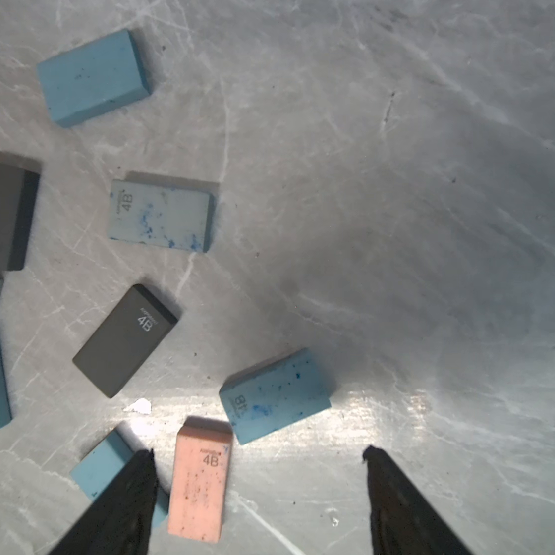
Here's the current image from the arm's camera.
Measured from the fingertips, the light blue eraser at x=94, y=78 is 15.9 cm away.
The lateral offset of the dark eraser at x=140, y=321 from the gripper fingertips is 5.5 cm left.
Ignoring sideways offset, the dark eraser at x=140, y=321 is ahead of the fingertips along the tool axis by 6.3 cm.
